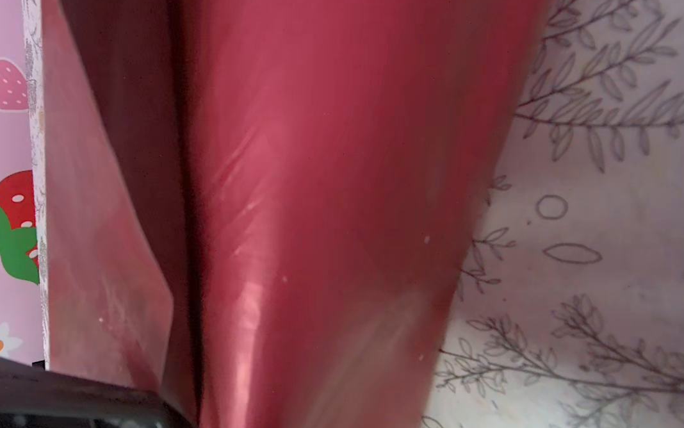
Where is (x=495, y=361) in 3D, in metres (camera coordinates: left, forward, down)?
(-0.041, 0.128, 0.039)

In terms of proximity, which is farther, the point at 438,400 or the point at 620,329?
the point at 438,400

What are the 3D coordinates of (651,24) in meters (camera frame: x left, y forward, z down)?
(-0.061, 0.107, -0.036)

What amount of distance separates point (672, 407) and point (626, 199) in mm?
42

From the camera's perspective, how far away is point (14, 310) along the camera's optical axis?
0.568 m

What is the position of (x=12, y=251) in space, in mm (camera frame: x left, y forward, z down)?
(495, 562, 50)

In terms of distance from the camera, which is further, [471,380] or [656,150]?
[471,380]

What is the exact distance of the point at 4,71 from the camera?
545mm

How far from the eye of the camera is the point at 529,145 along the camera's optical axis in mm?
122

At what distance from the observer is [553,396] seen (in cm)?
11.8

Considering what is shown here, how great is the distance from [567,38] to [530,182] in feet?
0.103

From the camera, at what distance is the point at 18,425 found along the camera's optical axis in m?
0.074

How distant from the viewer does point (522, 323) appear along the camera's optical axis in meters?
0.123

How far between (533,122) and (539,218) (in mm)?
23

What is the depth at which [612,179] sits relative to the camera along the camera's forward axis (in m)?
0.111

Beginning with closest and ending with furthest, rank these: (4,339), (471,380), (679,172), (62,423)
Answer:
(62,423) → (679,172) → (471,380) → (4,339)

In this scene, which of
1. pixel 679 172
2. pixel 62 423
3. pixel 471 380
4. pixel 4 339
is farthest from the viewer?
pixel 4 339

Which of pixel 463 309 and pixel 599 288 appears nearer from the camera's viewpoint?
pixel 599 288

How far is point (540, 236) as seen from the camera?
4.74 inches

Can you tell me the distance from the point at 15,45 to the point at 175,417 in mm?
686

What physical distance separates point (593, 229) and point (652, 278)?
1.4 centimetres

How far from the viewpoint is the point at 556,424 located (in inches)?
4.64
